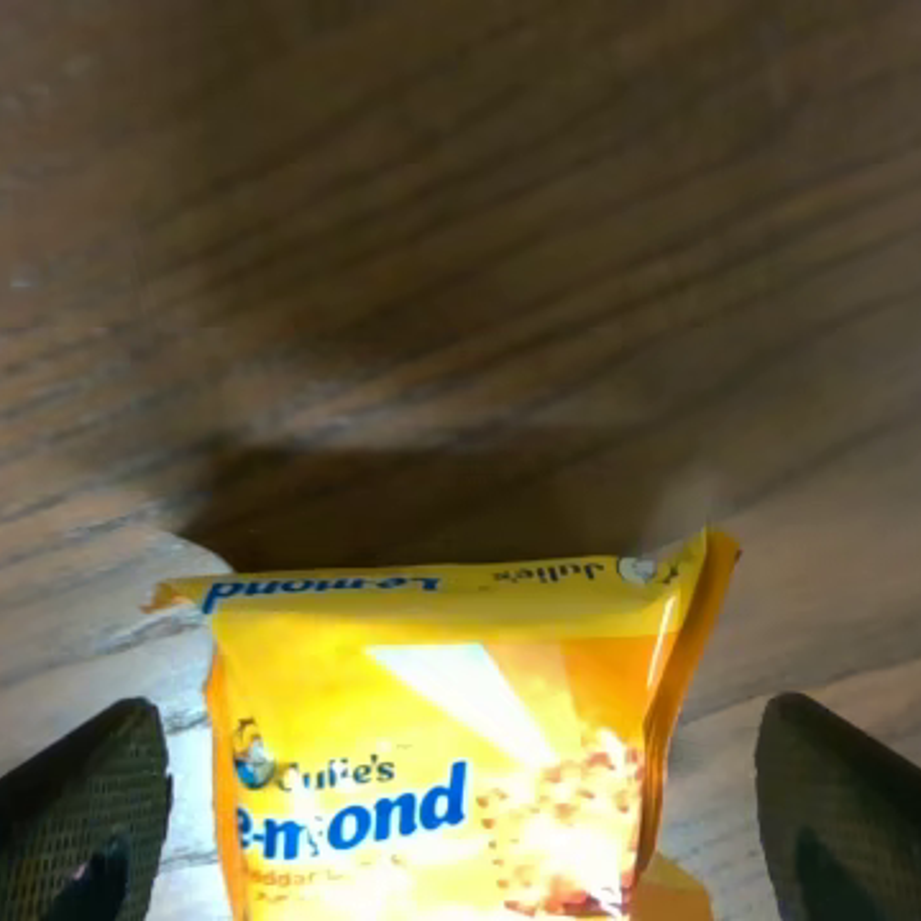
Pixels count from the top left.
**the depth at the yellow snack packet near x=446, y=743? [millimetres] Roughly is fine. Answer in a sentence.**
The yellow snack packet near x=446, y=743 sits 104mm from the camera.

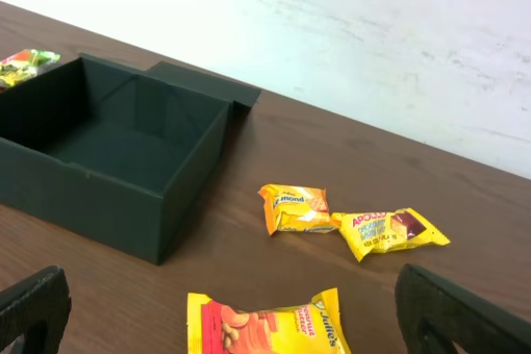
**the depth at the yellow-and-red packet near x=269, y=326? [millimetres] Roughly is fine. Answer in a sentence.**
The yellow-and-red packet near x=269, y=326 sits 228mm from the camera.

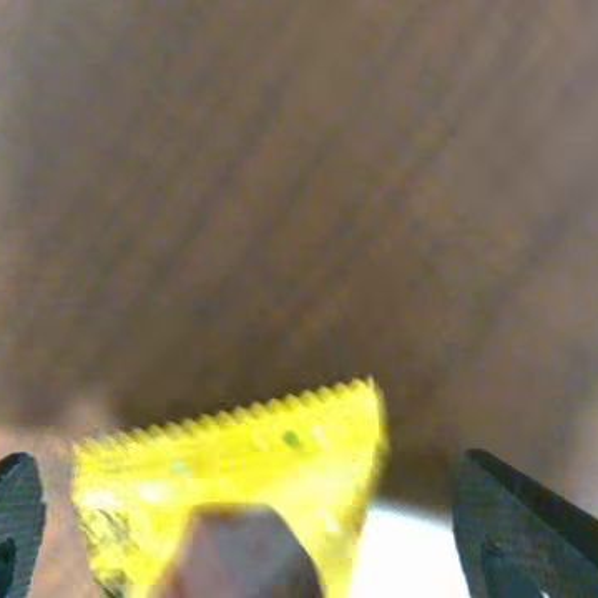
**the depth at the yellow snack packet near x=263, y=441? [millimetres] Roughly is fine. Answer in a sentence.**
The yellow snack packet near x=263, y=441 sits 92mm from the camera.

